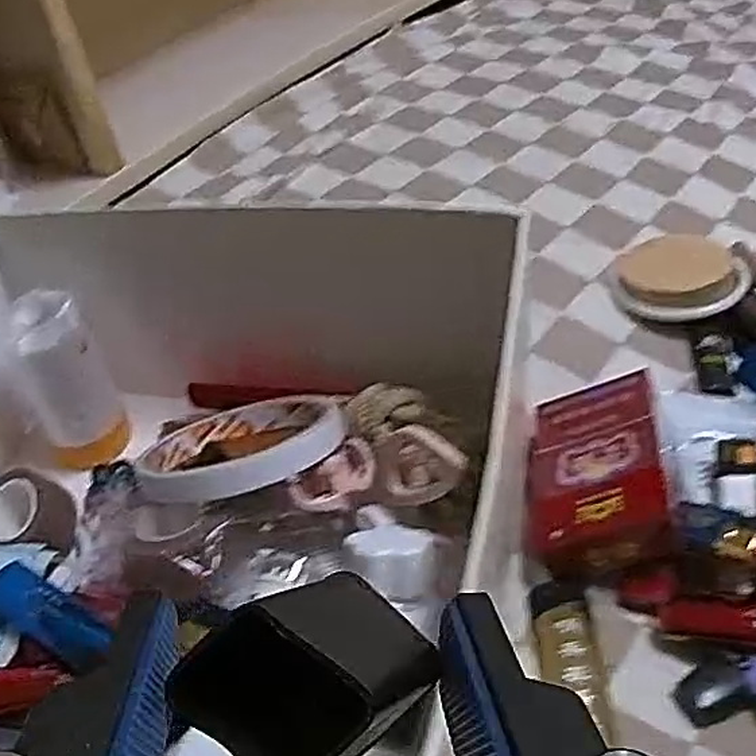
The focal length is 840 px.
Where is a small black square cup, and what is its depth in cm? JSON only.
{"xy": [305, 678], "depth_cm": 10.8}
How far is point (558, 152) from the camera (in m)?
0.570
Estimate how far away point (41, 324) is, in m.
0.373
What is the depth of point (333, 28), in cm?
76.6
